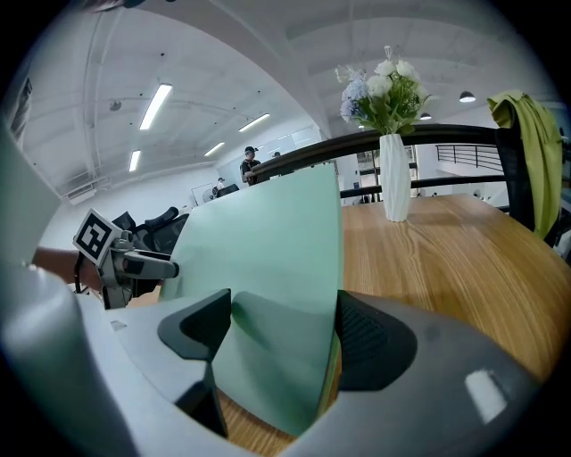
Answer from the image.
Prompt: Need the closer of point (263, 297) and point (305, 347) to the camera. Reply in plain English.
Response: Point (305, 347) is in front.

Prompt: How far into the scene is point (281, 127), counting from the camera? Reply in plain English.
Response: Estimated at 170.5 inches.

Prompt: How far from the camera would you say point (371, 284) is? Reply in plain English.
Response: Approximately 6.6 inches.

Prompt: Distance of point (229, 273) from the lens? Reply in plain English.
Response: Somewhere near 4.4 inches.

Prompt: Of point (203, 236) and point (198, 138), which lies nearer to the camera? Reply in plain English.
Response: Going with point (203, 236).

Prompt: What is the Euclidean distance between point (198, 138) and point (281, 127)? Reply in plain English.
Response: Straight line: 130.7 inches.

Prompt: Judging from the image, how far is point (371, 284) from point (229, 273)? Reply in plain English.
Response: That's roughly 7.5 inches.

